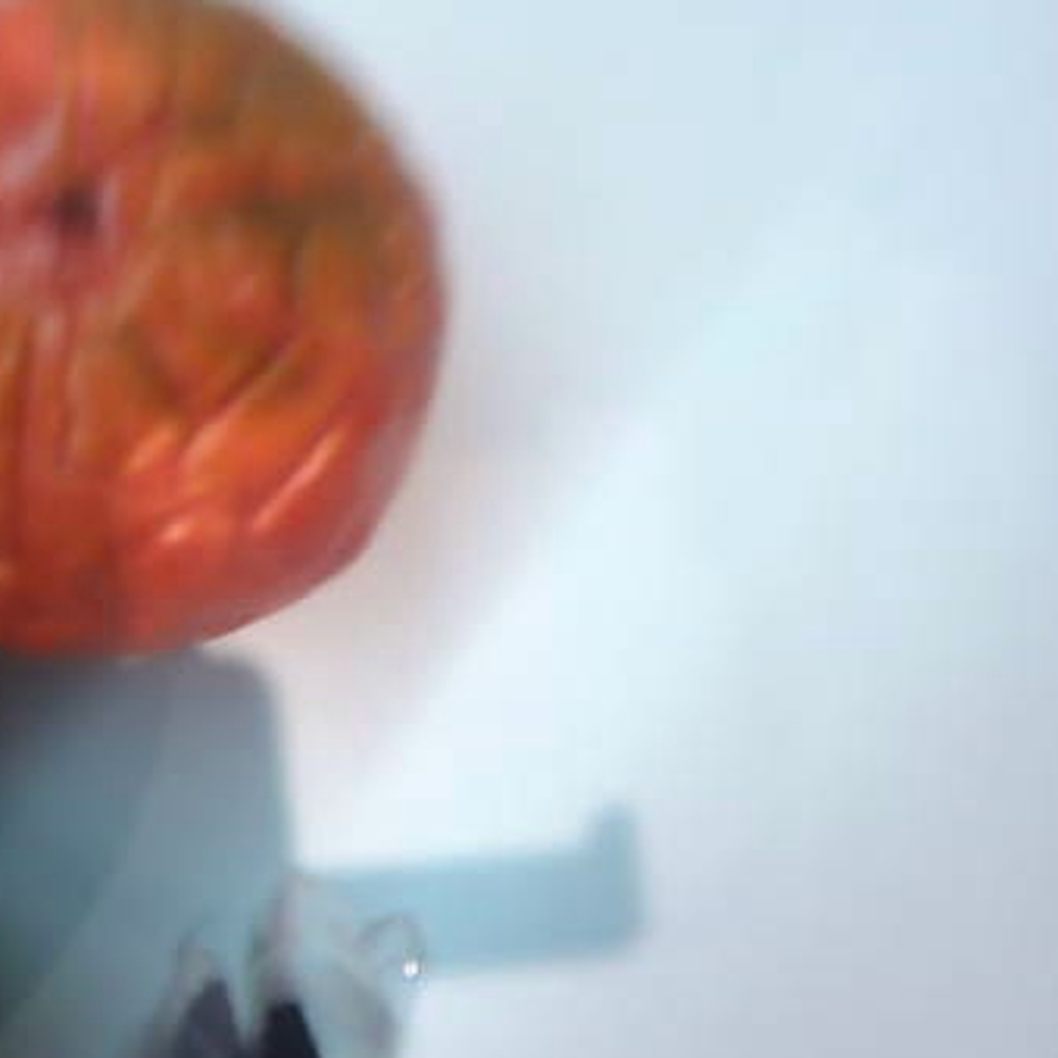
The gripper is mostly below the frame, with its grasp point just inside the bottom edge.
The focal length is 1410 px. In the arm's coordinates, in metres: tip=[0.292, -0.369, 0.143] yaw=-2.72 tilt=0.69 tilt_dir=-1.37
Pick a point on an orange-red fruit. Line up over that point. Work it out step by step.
Orange-red fruit: at (113, 279)
Spot straight below the gripper: (173, 874)
Gap right in the picture: about -0.011 m
Gap up in the picture: about 0.060 m
Picture right, in the arm's axes = (cos(yaw), sin(yaw)) = (cos(-2.72), sin(-2.72)) = (-0.912, -0.409)
Picture up, in the arm's axes = (-sin(yaw), cos(yaw)) = (0.409, -0.912)
Move = gap right * picture right + gap up * picture up = -0.011 * (-0.912, -0.409) + 0.060 * (0.409, -0.912) = (0.035, -0.050) m
Target = tip + move = (0.292, -0.369) + (0.035, -0.050) = (0.327, -0.419) m
Distance to move = sqrt(0.035^2 + (-0.050)^2) = 0.061 m
Lined up before the move (within 0.02 m)? 0.061 >= 0.02, so no
